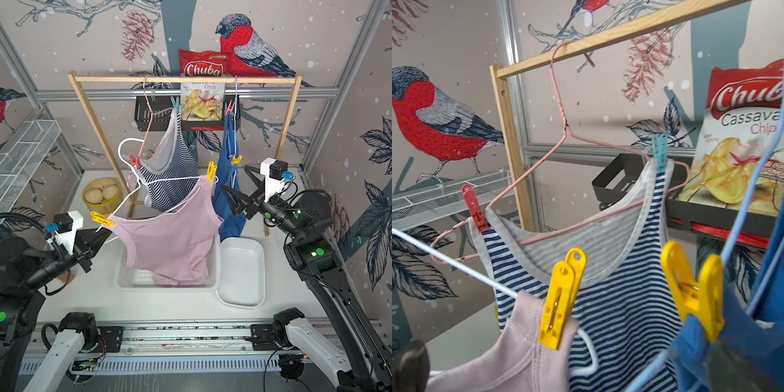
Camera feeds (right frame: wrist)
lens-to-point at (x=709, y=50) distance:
539 millimetres
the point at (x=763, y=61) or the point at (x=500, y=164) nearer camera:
The point at (x=763, y=61)
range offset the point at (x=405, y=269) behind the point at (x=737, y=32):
221 millimetres
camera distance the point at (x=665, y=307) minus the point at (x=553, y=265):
76 millimetres
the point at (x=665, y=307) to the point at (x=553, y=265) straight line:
209 millimetres
